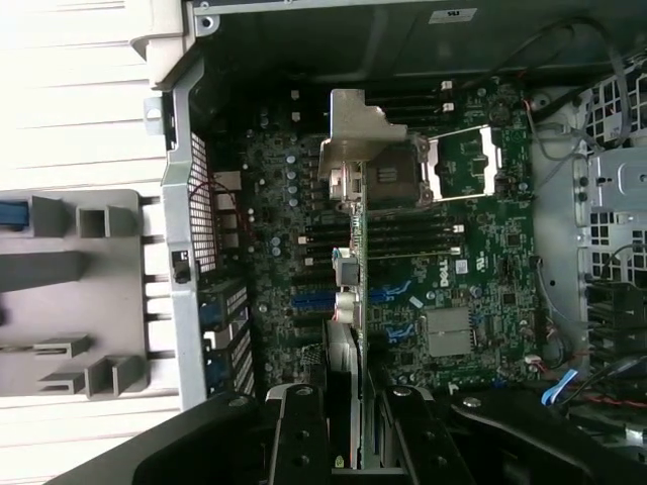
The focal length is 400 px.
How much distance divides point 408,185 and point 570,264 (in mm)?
192

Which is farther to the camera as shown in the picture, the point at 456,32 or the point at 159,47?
the point at 456,32

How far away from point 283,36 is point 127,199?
0.226 meters

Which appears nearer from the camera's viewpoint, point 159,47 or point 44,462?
point 159,47

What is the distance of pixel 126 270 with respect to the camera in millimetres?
402

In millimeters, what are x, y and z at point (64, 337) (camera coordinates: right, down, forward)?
(-260, 91, 396)

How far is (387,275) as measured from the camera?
1.280ft

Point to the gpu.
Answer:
(350,294)

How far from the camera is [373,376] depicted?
127 mm

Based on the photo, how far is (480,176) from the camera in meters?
0.390

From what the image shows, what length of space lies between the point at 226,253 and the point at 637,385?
1.208ft

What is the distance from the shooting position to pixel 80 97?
400mm

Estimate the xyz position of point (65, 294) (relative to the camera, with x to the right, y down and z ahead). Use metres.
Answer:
(-0.261, 0.048, 0.401)

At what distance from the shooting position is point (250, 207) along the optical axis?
38.3cm

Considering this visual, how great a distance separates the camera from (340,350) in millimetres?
146

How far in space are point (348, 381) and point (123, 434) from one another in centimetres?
37.9

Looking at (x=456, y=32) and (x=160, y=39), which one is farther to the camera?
(x=456, y=32)

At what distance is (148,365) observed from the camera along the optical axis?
1.337ft
